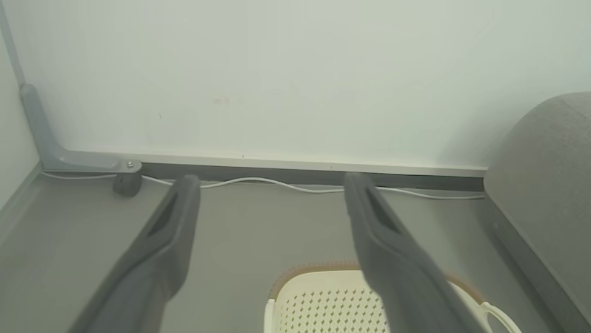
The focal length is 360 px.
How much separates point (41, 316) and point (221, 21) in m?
0.591

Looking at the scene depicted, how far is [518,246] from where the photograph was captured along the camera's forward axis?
69.3cm

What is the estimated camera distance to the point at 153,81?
0.726 meters

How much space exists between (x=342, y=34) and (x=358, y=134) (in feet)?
0.788

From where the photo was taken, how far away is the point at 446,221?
0.860 m

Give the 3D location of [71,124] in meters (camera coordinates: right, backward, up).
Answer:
(-0.490, -0.771, 0.091)

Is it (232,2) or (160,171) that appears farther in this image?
(160,171)

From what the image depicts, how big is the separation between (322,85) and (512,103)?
43.9cm

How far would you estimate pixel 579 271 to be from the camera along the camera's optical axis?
54.4 centimetres

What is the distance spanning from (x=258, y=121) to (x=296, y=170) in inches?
6.25

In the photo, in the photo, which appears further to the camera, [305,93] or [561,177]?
[305,93]

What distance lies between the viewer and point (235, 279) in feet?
2.170

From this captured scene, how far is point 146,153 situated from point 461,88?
72.2cm

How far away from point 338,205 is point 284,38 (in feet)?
1.302

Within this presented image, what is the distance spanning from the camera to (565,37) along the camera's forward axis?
0.735 metres

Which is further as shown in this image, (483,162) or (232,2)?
(483,162)

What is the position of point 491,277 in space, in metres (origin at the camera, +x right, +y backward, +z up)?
(0.389, -0.728, -0.219)

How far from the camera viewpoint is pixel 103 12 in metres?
0.635

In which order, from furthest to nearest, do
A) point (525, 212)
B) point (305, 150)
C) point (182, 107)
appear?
point (305, 150) → point (182, 107) → point (525, 212)

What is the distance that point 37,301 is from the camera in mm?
583

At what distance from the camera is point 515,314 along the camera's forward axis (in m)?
0.658

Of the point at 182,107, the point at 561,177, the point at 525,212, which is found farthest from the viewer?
the point at 182,107

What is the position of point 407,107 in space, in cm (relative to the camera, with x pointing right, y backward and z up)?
(25.1, -81.2, 13.2)
